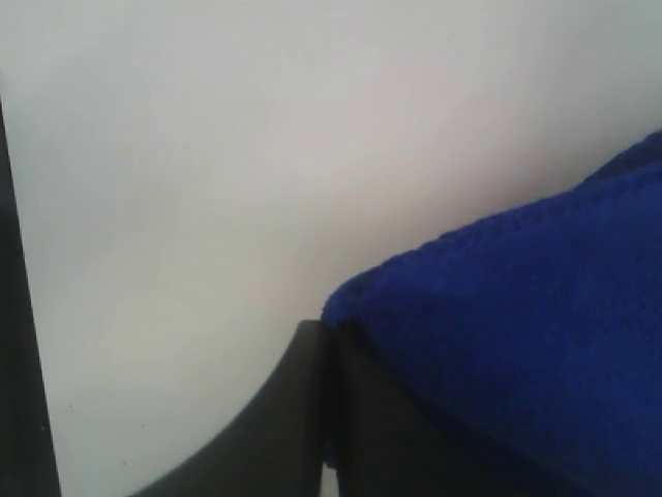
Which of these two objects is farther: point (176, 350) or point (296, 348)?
point (176, 350)

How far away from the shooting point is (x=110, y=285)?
9.90 inches

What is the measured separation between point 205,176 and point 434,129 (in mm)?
109

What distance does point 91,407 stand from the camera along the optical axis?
0.241m

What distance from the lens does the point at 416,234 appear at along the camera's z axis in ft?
0.587

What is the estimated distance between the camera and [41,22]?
0.338m

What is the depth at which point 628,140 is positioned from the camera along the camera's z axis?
0.152 meters

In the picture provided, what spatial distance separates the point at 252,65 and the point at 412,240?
0.380ft

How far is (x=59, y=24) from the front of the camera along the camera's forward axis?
32.6cm

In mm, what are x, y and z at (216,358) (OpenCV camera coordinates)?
(-47, 54, 211)

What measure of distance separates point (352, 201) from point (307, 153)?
0.031m

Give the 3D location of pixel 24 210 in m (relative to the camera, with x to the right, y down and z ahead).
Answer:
(-0.179, -0.011, 0.302)

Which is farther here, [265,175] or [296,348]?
[265,175]

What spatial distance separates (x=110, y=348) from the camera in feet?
0.795

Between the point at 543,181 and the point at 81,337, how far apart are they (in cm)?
22.2

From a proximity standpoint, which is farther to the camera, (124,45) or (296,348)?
(124,45)

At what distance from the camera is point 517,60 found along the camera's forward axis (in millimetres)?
174

